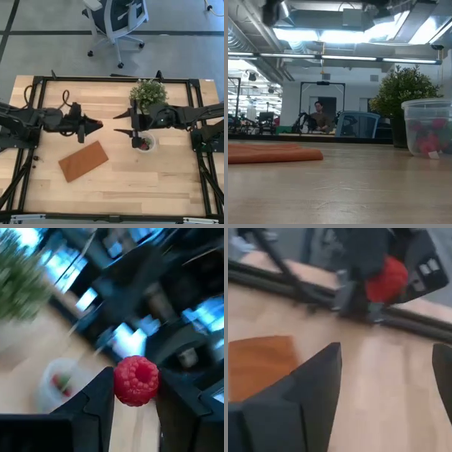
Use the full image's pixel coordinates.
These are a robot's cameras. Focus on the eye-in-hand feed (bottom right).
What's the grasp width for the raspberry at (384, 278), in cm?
1.8 cm
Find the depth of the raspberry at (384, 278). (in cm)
14.7 cm
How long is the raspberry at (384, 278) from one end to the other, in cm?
3.0 cm
